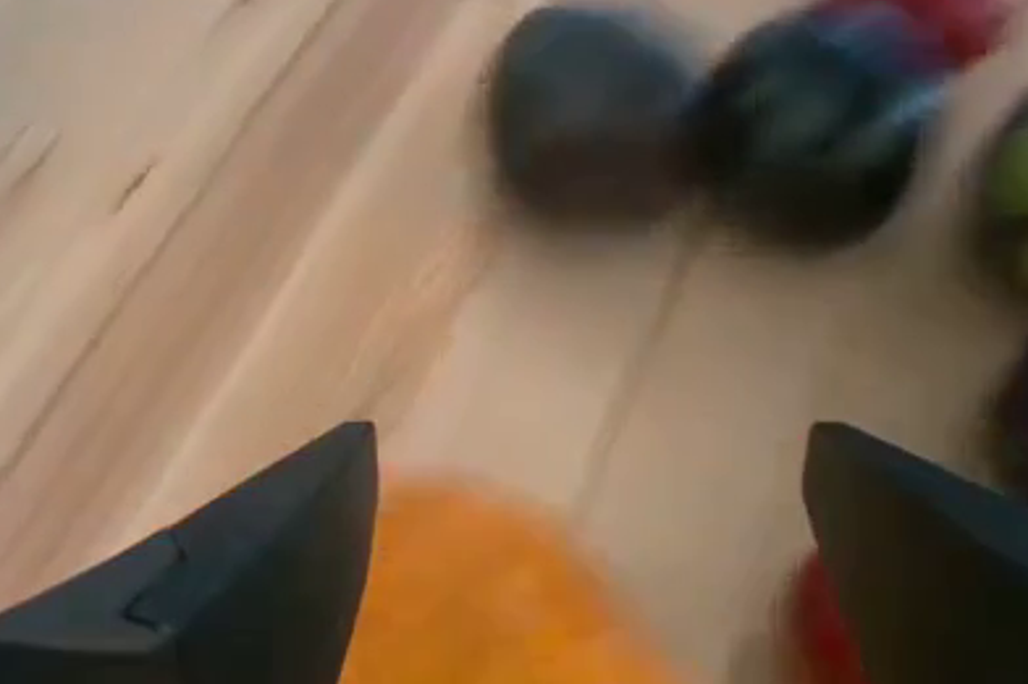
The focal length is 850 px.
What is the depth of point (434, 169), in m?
0.233
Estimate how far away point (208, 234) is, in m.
0.220
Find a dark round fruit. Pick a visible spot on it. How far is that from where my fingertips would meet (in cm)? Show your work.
Where the fingertips would meet: at (609, 461), depth ≈ 11.0 cm
Dark round fruit: at (596, 64), depth ≈ 20.4 cm
Forward = object depth − fingertip depth = 20.4 − 11.0 = 9.4 cm
Right of the fingertips ≈ 0.6 cm
Down from the fingertips ≈ -7.9 cm
Total distance = √(forward² + right² + down²) = √(9.4² + 0.6² + (-7.9)²) = 12.3 cm
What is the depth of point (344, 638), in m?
0.092
